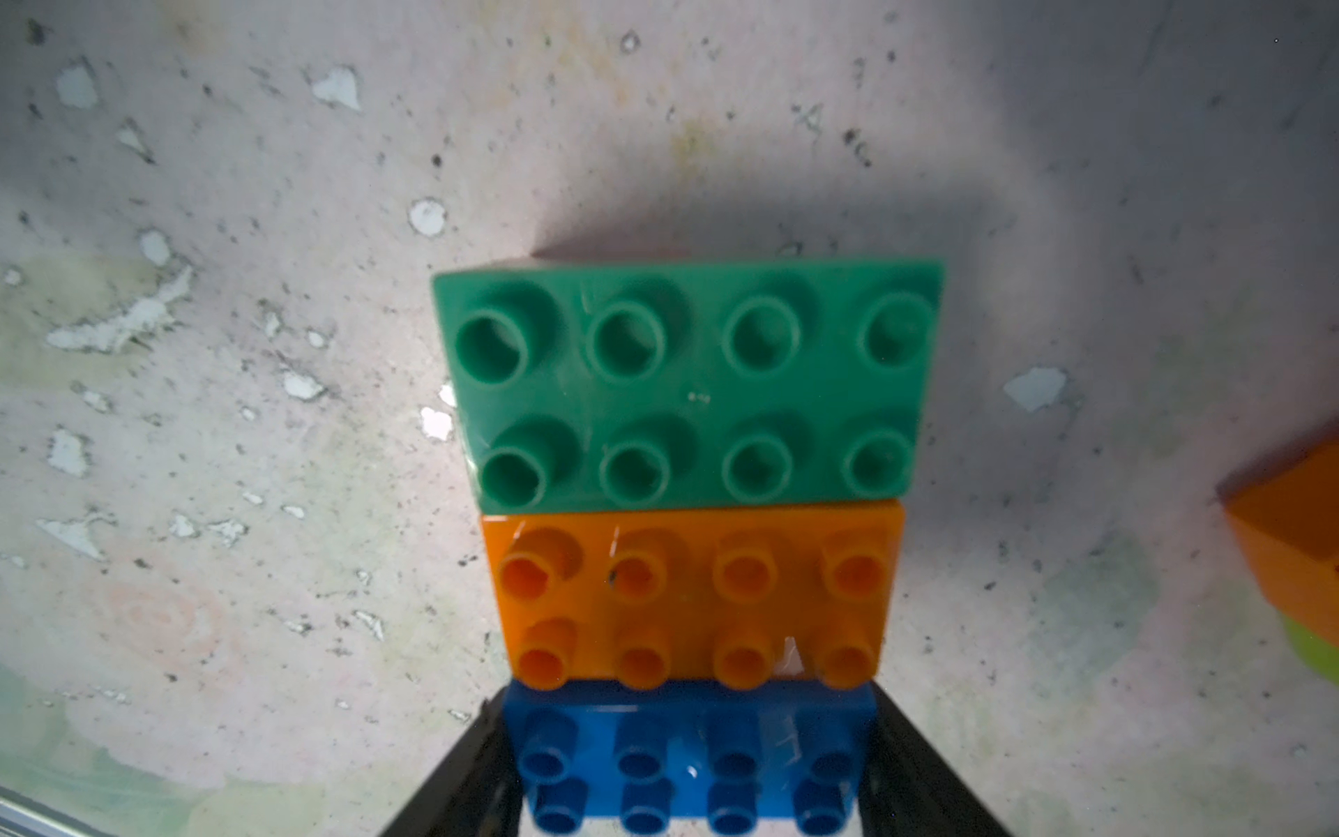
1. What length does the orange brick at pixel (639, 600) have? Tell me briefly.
Roughly 6.0 centimeters.
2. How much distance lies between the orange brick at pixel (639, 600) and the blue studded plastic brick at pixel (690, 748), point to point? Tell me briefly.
3.3 centimeters or so.
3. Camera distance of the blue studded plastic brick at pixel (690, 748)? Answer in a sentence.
It's 8.3 centimeters away.
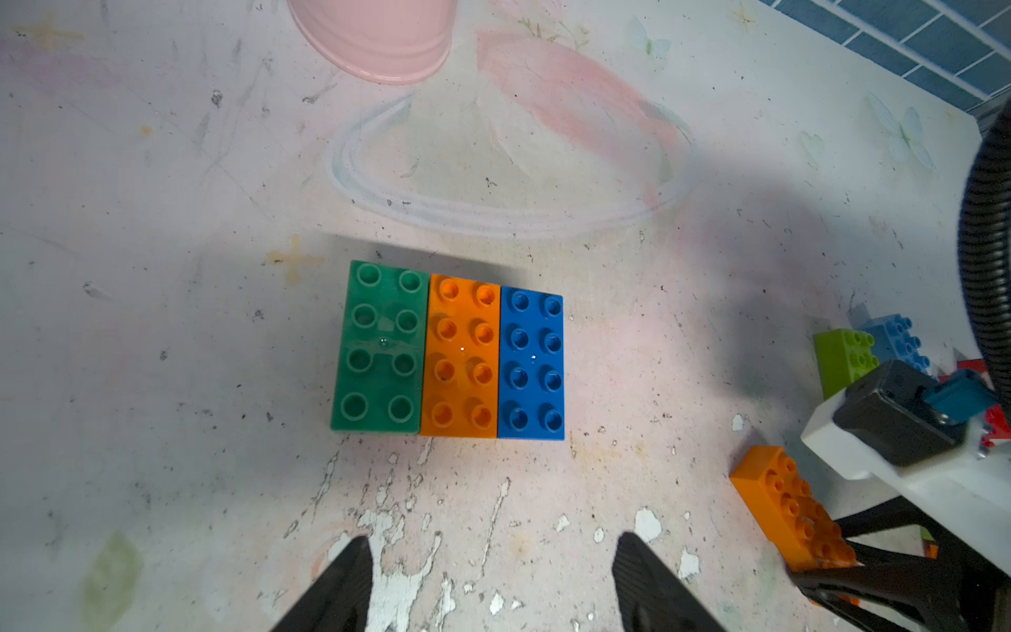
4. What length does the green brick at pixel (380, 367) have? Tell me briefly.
Roughly 6.3 centimeters.
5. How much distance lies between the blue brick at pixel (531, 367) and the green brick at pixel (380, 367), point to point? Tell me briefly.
6.4 centimeters or so.
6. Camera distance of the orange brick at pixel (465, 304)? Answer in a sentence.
It's 15.5 centimeters away.
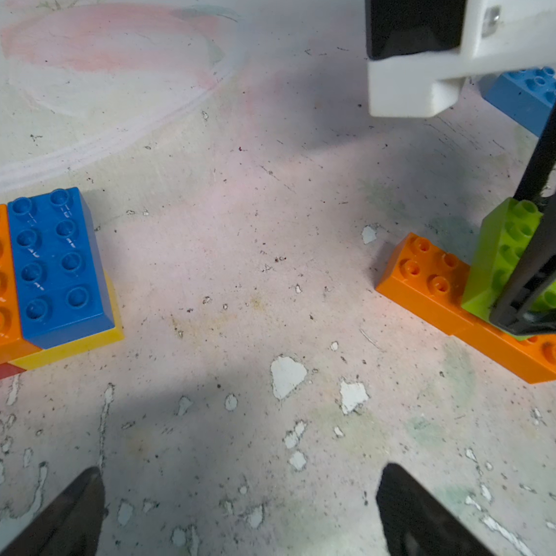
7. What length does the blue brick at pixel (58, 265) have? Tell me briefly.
Roughly 6.5 centimeters.
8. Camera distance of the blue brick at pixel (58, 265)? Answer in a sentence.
It's 14.2 centimeters away.
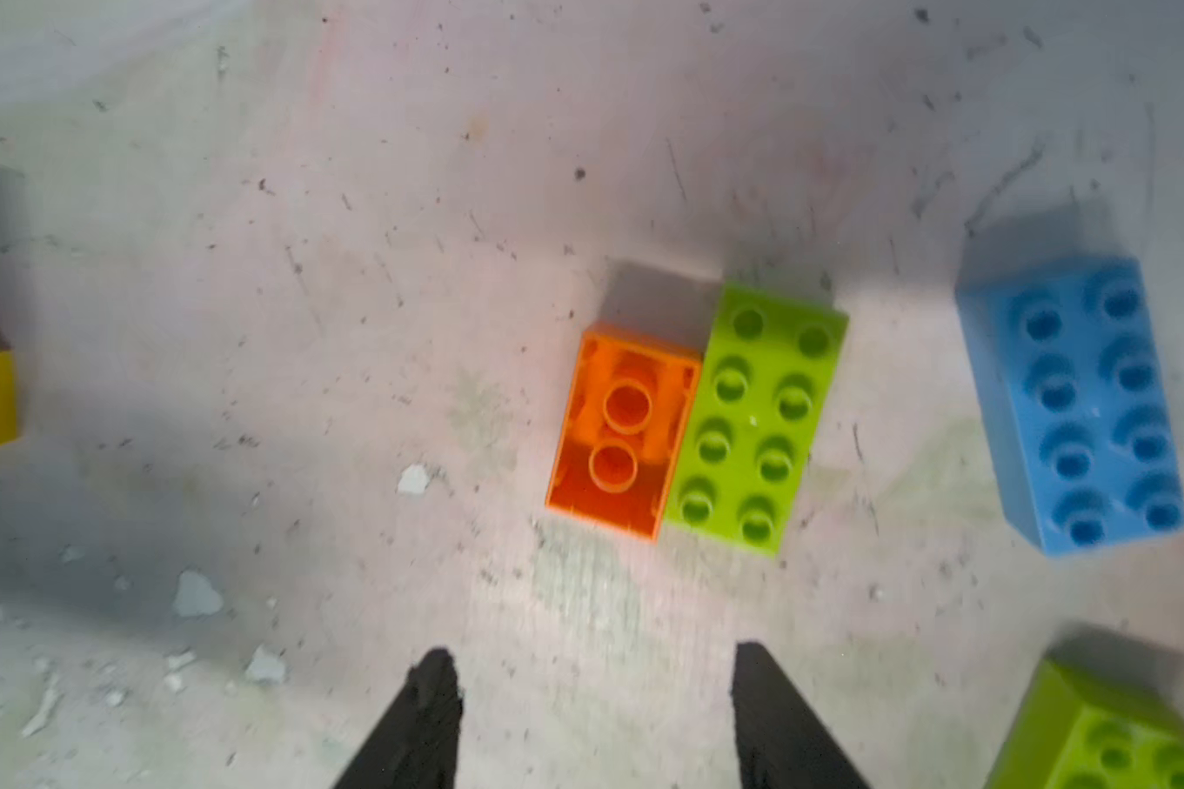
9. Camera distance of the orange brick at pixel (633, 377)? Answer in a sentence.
It's 15.7 centimeters away.
